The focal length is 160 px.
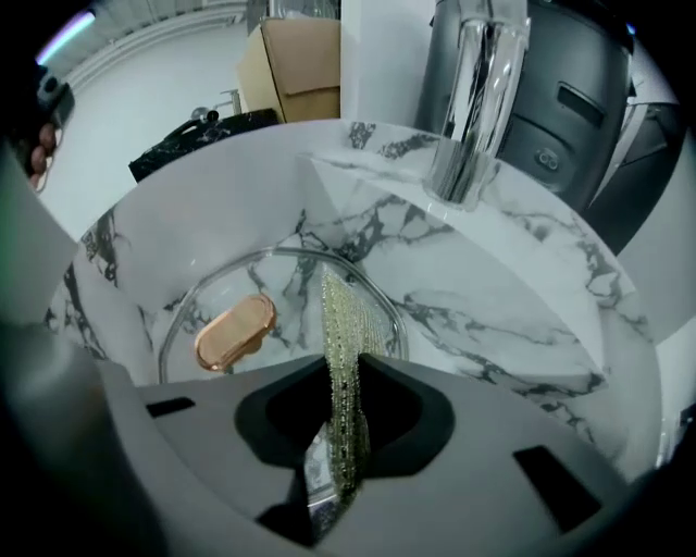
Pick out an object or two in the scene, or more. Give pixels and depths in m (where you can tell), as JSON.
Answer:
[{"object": "glass lid", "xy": [277, 297]}, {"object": "yellow-green mesh scrubbing cloth", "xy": [343, 317]}, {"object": "marble sink", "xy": [489, 288], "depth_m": 0.094}]

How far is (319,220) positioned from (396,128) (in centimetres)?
16.4

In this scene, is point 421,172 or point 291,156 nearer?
point 421,172

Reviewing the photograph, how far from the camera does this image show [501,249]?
0.283 ft

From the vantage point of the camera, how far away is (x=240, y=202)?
0.193 meters

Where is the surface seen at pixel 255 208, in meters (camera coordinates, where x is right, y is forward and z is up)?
(-0.138, 0.212, 0.095)

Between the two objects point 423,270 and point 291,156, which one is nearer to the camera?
point 423,270

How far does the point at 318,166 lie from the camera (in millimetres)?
175

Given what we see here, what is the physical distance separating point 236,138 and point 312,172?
0.338 ft

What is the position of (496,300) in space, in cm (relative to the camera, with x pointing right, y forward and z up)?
(10.5, 9.3, -2.0)

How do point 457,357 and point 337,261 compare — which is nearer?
point 457,357

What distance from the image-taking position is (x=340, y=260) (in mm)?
242

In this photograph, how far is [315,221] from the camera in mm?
256

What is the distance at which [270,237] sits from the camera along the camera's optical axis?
260 millimetres

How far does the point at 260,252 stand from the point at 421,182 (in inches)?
9.72

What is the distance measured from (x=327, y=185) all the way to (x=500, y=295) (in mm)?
199

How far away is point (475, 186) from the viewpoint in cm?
9.9

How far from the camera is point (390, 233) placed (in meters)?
0.145
